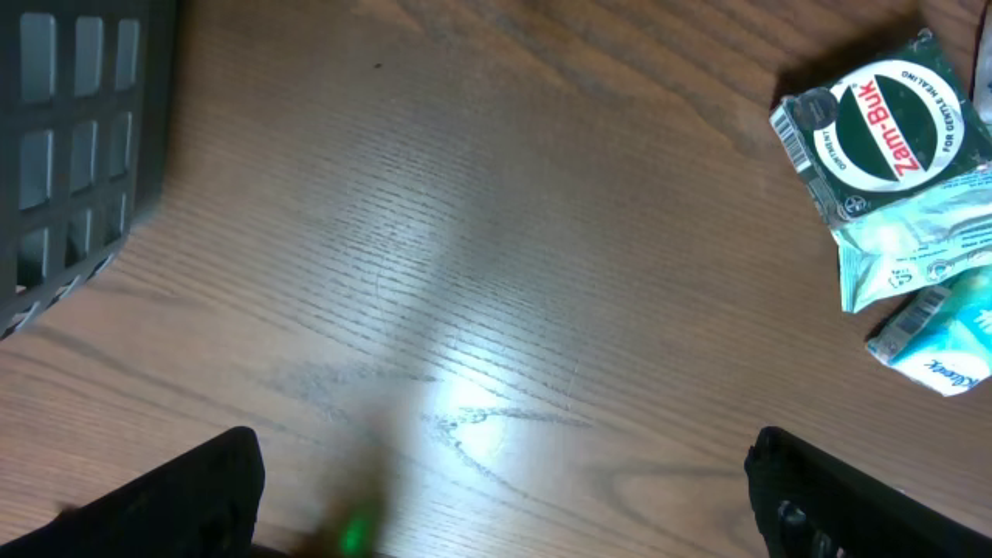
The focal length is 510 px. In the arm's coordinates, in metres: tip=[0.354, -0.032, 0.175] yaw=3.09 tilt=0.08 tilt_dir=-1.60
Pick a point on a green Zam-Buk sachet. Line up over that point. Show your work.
Green Zam-Buk sachet: pixel (884, 134)
Spot straight below the gripper: (499, 217)
Gap right in the image: about 0.165 m
Gap up in the image: about 0.048 m
Image right, in the arm's axes = (cos(yaw), sin(yaw)) = (cos(3.09), sin(3.09)) = (-0.999, 0.052)
Image up, in the arm's axes = (-sin(yaw), cos(yaw)) = (-0.052, -0.999)
Move = gap right * image right + gap up * image up = 0.165 * (-0.999, 0.052) + 0.048 * (-0.052, -0.999) = (-0.167, -0.039) m
Goal = tip + move = (0.354, -0.032) + (-0.167, -0.039) = (0.187, -0.071) m
Length of the move = sqrt((-0.167)^2 + (-0.039)^2) = 0.171 m
Lined up before the move (within 0.02 m)? 0.171 >= 0.02, so no
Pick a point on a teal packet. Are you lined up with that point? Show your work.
Teal packet: pixel (932, 343)
Spot straight below the gripper: (499, 217)
Gap right in the image: about 0.225 m
Gap up in the image: about -0.057 m
Image right, in the arm's axes = (cos(yaw), sin(yaw)) = (cos(3.09), sin(3.09)) = (-0.999, 0.052)
Image up, in the arm's axes = (-sin(yaw), cos(yaw)) = (-0.052, -0.999)
Move = gap right * image right + gap up * image up = 0.225 * (-0.999, 0.052) + (-0.057) * (-0.052, -0.999) = (-0.222, 0.069) m
Goal = tip + move = (0.354, -0.032) + (-0.222, 0.069) = (0.132, 0.037) m
Length of the move = sqrt((-0.222)^2 + 0.069^2) = 0.232 m
Lined up (within 0.02 m)? 0.232 >= 0.02, so no
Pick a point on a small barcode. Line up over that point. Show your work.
Small barcode: pixel (783, 126)
Spot straight below the gripper: (499, 217)
Gap right in the image: about 0.131 m
Gap up in the image: about 0.049 m
Image right, in the arm's axes = (cos(yaw), sin(yaw)) = (cos(3.09), sin(3.09)) = (-0.999, 0.052)
Image up, in the arm's axes = (-sin(yaw), cos(yaw)) = (-0.052, -0.999)
Move = gap right * image right + gap up * image up = 0.131 * (-0.999, 0.052) + 0.049 * (-0.052, -0.999) = (-0.133, -0.042) m
Goal = tip + move = (0.354, -0.032) + (-0.133, -0.042) = (0.221, -0.074) m
Length of the move = sqrt((-0.133)^2 + (-0.042)^2) = 0.139 m
Lined up before the move (within 0.02 m)? 0.139 >= 0.02, so no
